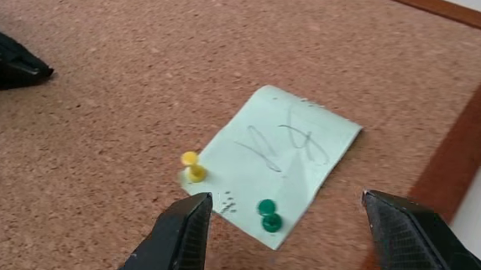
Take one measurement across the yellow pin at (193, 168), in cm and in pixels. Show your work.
Actual size: about 1.4 cm
Edge pixels: (184, 152), (200, 181)
Size in pixels = sqrt((200 - 184)^2 + (181 - 152)^2) = 33 px
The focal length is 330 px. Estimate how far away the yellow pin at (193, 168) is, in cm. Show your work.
Depth = focal length * actual size / size in pixels = 330 * 1.4 / 33 = 14.0 cm
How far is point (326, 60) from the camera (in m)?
0.181
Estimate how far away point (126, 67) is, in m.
0.178
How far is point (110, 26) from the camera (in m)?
0.203
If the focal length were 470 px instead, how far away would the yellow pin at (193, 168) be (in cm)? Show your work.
Depth = focal length * actual size / size in pixels = 470 * 1.4 / 33 = 19.9 cm
